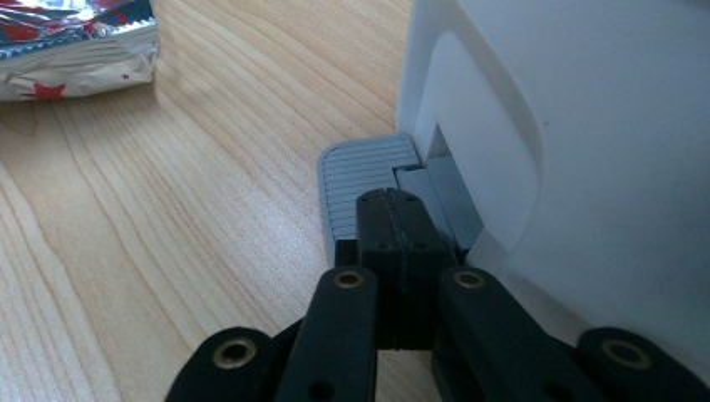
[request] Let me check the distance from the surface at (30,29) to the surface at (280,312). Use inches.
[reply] 7.0 inches
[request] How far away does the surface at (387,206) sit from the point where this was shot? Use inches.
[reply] 3.7 inches
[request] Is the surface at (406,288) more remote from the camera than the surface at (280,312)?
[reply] no
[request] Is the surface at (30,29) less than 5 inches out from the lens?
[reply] no
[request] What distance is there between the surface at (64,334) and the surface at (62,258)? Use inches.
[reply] 1.0 inches
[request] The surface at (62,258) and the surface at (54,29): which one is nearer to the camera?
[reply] the surface at (62,258)
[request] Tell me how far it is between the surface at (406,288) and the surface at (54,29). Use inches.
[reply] 8.2 inches
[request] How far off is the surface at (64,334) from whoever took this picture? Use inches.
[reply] 4.1 inches
